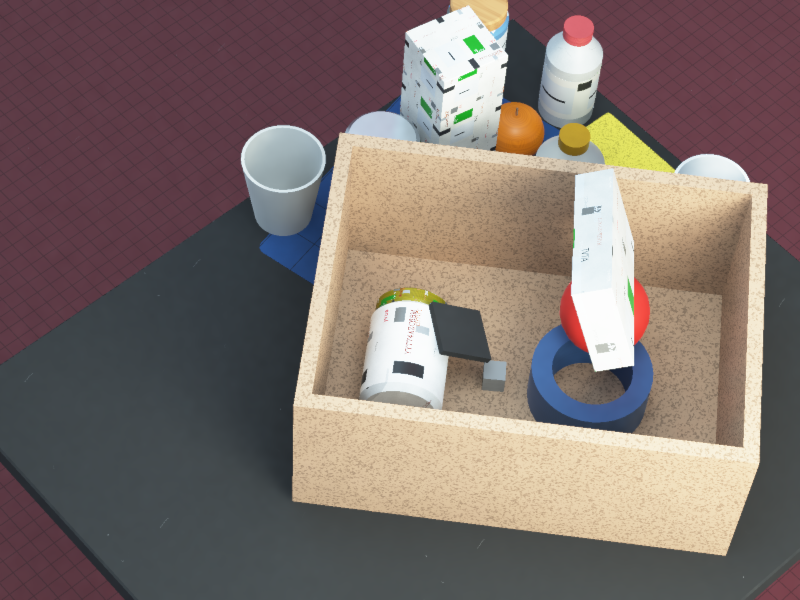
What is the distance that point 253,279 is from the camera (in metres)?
2.161

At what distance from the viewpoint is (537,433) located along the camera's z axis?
6.168 feet

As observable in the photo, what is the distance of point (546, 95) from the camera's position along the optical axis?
2259 millimetres

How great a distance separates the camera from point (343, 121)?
10.104ft

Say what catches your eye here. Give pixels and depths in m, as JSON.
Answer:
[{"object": "box", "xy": [454, 81], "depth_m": 2.050}, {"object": "bottle", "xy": [570, 74], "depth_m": 2.212}]

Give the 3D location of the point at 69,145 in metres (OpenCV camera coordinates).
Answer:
(-0.456, -0.213, 3.035)

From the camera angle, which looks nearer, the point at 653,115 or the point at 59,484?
the point at 59,484

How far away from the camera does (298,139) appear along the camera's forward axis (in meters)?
2.162

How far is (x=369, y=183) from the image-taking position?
2.088m

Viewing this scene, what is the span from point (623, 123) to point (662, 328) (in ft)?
0.844

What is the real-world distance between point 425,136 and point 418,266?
13.0 cm

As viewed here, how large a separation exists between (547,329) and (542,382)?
103 mm

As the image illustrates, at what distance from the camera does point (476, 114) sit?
2.115 m

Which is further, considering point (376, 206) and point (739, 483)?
point (376, 206)

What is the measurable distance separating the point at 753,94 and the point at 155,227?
87.4 cm

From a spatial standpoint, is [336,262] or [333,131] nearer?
[336,262]

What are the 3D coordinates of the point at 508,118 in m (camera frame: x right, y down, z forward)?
(0.109, -0.183, 2.216)

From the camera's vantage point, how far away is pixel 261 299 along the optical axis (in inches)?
84.57
